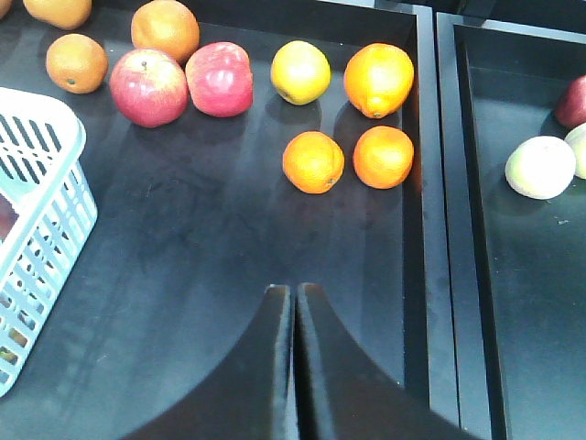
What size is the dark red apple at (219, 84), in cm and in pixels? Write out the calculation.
Physical span: about 9.2 cm
Opposite edges: (219, 42), (219, 116)
Apparent span = 116 - 42 = 74 px
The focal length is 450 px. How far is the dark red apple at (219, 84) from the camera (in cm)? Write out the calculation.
Depth = focal length * physical span / apparent span = 450 * 9.2 / 74 = 55.9 cm
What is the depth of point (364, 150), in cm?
54.7
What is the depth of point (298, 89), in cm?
61.1
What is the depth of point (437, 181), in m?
0.519
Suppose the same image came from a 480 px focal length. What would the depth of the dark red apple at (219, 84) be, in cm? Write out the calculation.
Depth = focal length * physical span / apparent span = 480 * 9.2 / 74 = 59.7 cm
